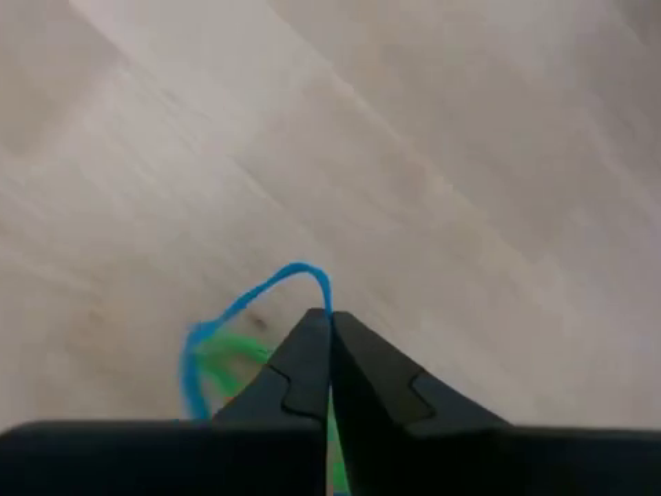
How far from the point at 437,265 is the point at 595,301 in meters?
0.064

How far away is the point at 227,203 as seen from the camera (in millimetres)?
147

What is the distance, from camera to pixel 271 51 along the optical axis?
0.150 metres

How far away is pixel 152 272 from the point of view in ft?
0.465

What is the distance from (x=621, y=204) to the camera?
0.583ft

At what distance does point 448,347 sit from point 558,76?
10.9 centimetres

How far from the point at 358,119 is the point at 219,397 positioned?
0.106 m

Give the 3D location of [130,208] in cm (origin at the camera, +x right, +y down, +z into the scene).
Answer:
(-6.6, -1.3, 14.0)

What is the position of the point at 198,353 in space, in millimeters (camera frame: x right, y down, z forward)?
(-44, 35, 145)

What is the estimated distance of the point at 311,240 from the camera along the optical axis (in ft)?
0.502

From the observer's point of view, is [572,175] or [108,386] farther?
[572,175]

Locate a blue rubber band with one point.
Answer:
[298,269]

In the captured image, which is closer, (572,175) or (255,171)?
(255,171)

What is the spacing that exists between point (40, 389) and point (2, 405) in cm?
1.3

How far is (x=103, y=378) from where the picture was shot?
0.454ft

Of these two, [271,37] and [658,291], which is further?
[658,291]

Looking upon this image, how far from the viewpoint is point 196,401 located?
14.5cm

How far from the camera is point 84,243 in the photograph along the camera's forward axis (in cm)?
13.7
